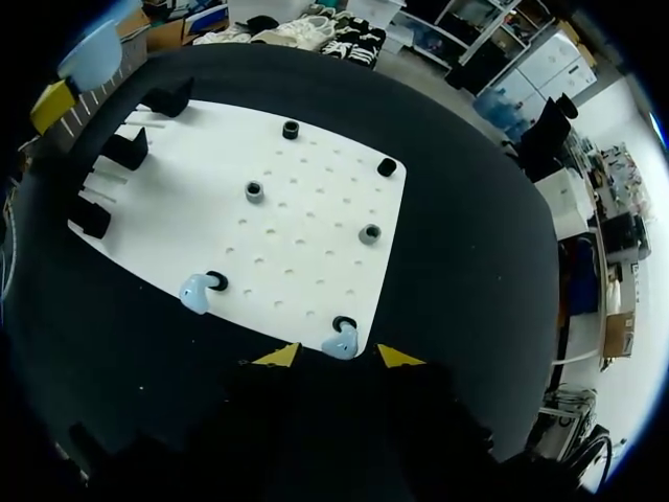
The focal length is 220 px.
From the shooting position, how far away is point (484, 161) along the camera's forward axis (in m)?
0.23

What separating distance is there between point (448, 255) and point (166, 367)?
24.1 cm

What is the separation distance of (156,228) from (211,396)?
12.1cm

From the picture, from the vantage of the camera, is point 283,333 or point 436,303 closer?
point 283,333

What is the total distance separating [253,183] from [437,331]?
173 millimetres

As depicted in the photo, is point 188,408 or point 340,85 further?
point 340,85

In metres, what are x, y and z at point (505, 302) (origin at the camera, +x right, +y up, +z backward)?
(0.185, -0.045, -0.192)

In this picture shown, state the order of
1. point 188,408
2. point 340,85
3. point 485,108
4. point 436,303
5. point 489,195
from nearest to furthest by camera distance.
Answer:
point 188,408 → point 436,303 → point 340,85 → point 489,195 → point 485,108

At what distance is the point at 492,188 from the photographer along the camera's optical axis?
22.2 cm

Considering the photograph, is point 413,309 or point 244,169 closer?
point 244,169

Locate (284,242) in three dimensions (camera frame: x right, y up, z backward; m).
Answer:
(-0.034, 0.013, -0.133)

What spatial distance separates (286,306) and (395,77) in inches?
87.25

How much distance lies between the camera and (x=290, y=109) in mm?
166

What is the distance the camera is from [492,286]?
0.19m

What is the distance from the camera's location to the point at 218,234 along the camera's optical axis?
123 mm

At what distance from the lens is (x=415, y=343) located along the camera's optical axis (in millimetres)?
154

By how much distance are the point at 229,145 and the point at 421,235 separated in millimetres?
169

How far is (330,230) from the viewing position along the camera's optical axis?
143 mm

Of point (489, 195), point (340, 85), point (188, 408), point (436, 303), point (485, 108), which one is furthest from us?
point (485, 108)

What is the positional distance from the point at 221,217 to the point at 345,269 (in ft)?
0.29

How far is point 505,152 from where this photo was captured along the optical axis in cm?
167.4

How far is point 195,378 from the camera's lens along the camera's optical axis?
4.34 inches

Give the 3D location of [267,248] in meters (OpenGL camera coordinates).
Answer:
(-0.044, 0.009, -0.130)
